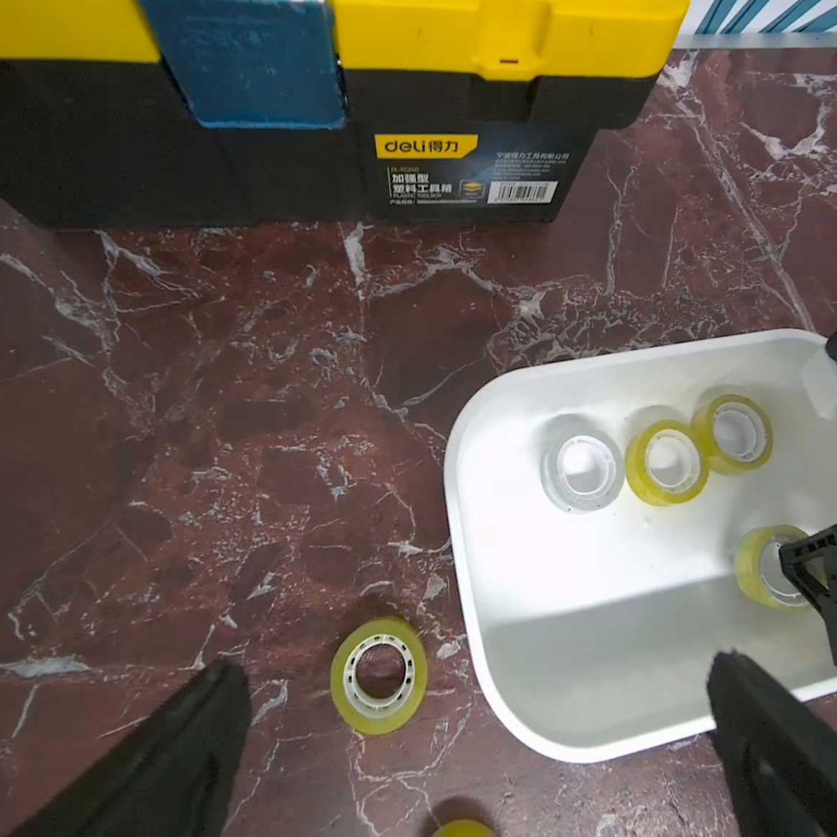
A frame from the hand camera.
the tub at (574, 646) horizontal side vs hand:
right
the tub at (574, 646) distance along gripper axis:
12.2 cm
